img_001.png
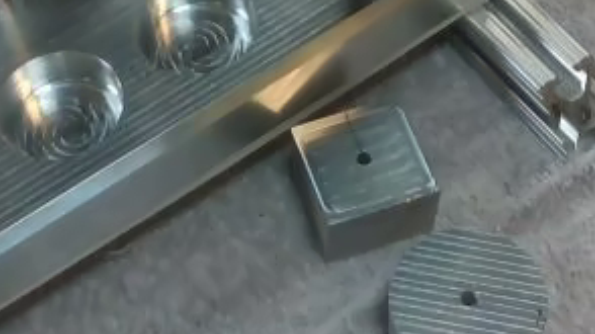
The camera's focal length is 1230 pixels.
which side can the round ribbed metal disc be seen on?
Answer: Right
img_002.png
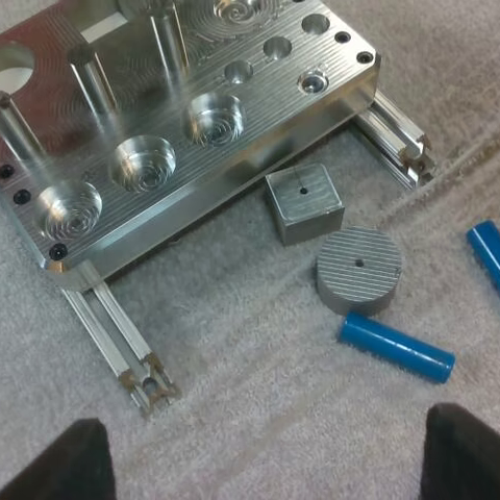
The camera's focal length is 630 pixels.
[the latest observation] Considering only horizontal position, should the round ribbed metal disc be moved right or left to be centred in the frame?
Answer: Left
